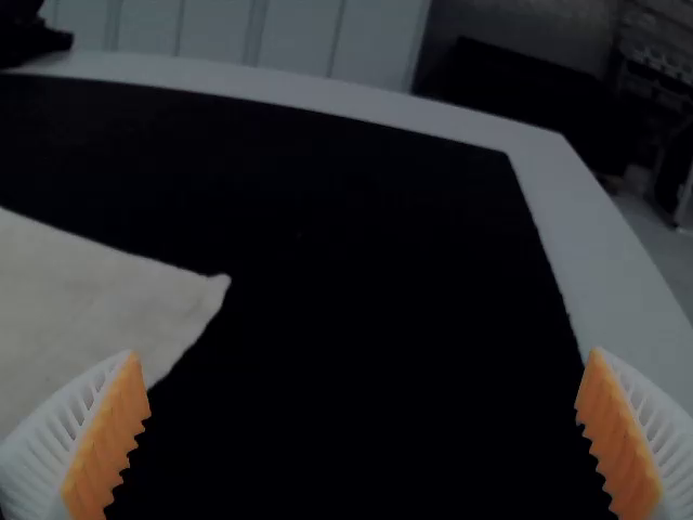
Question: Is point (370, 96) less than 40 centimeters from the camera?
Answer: No

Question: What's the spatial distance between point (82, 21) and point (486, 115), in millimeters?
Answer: 3291 millimeters

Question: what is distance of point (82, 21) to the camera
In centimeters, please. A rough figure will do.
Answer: 324 centimeters

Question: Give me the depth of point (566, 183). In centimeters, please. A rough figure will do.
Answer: 83 centimeters

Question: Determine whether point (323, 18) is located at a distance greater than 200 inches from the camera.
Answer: No

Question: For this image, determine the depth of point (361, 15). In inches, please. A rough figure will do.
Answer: 128 inches

